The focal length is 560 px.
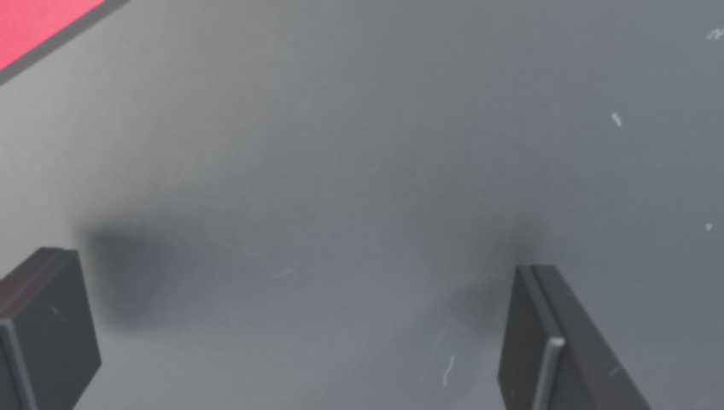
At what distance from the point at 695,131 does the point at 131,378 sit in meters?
0.102

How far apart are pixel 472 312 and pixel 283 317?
0.032 meters

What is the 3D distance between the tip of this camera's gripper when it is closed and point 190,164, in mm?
29

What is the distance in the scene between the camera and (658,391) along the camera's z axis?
3.98 inches

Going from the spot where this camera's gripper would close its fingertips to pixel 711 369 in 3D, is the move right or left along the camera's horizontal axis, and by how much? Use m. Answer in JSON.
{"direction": "right", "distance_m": 0.071}

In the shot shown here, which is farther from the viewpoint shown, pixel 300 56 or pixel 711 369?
pixel 711 369

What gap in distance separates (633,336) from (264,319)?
2.47 inches

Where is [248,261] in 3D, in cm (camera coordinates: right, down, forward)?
(-1.8, 0.9, 9.1)

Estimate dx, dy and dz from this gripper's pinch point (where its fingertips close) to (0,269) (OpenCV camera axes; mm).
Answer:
(-50, -7, 4)

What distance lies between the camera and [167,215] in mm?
88

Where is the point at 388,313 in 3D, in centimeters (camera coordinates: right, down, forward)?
(0.5, 1.8, 9.5)

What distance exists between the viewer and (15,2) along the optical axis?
72.7cm

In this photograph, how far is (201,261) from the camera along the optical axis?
9.1 cm

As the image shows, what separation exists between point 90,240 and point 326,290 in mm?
39

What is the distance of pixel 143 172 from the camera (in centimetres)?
8.4

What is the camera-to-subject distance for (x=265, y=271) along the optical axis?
3.61 inches

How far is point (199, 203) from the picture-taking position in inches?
3.40

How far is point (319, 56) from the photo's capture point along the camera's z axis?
75mm

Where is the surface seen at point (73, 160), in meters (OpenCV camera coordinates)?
(-0.043, -0.007, 0.084)

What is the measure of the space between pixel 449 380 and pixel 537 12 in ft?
0.209

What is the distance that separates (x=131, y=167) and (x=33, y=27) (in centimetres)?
80.1

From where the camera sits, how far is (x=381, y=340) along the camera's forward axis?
9.8cm
